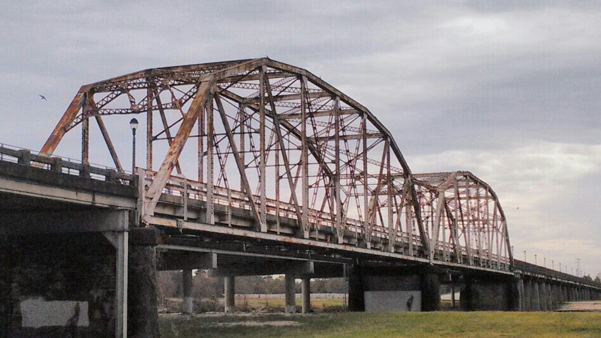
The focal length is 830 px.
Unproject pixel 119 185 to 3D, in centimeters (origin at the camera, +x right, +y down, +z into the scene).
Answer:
(-709, 65, 3243)

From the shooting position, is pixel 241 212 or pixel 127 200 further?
pixel 241 212

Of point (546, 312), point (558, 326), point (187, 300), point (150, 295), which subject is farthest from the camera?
point (187, 300)

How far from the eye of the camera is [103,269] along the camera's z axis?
32118 mm

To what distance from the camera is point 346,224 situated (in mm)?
62135

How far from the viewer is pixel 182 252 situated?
5243 cm

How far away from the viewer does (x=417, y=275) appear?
251ft

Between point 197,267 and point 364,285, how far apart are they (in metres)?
26.8

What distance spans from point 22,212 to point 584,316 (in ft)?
99.9

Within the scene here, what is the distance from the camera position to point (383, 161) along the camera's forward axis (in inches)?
2774

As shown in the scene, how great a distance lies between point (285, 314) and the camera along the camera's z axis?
203 ft

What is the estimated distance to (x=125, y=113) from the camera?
4283cm

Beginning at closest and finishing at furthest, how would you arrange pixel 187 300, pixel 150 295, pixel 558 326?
1. pixel 150 295
2. pixel 558 326
3. pixel 187 300

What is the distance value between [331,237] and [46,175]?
1265 inches

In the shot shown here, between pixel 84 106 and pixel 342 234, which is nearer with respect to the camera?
pixel 84 106

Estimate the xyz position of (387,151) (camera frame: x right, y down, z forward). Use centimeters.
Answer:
(752, -148, 7138)

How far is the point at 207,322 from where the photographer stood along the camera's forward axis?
49.9 meters

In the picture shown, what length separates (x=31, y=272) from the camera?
33.8 metres

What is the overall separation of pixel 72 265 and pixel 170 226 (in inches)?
180

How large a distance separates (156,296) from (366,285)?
45.6 meters

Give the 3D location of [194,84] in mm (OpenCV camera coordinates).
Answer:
(-5341, -4298, 41862)

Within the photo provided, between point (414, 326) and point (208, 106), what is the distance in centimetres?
1551

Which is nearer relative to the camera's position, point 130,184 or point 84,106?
point 130,184
